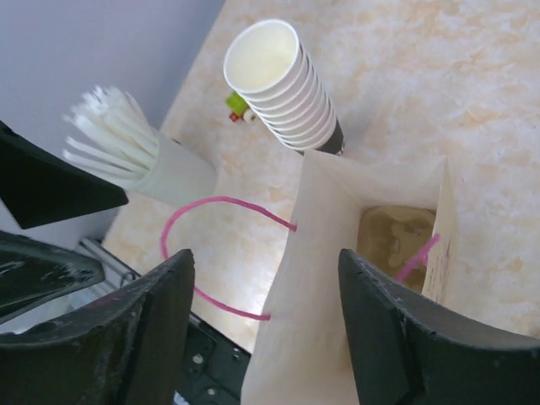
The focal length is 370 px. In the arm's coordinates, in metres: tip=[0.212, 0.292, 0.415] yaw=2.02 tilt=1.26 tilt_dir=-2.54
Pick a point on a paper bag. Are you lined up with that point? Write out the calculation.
Paper bag: pixel (299, 373)
Spot straight below the gripper: (396, 313)
Gap right in the picture ≈ -0.075 m
Gap up in the picture ≈ -0.063 m
Picture right, in the arm's axes = (cos(yaw), sin(yaw)) = (cos(2.02), sin(2.02)) = (-0.434, 0.901)
Picture up, in the arm's axes = (-sin(yaw), cos(yaw)) = (-0.901, -0.434)
Move = gap right * picture right + gap up * picture up = -0.075 * (-0.434, 0.901) + (-0.063) * (-0.901, -0.434) = (0.089, -0.040) m
New position = tip + move = (0.212, 0.292) + (0.089, -0.040) = (0.301, 0.252) m
Length of the move = sqrt(0.089^2 + (-0.040)^2) = 0.098 m
Lined up (within 0.02 m)? 0.098 >= 0.02, so no
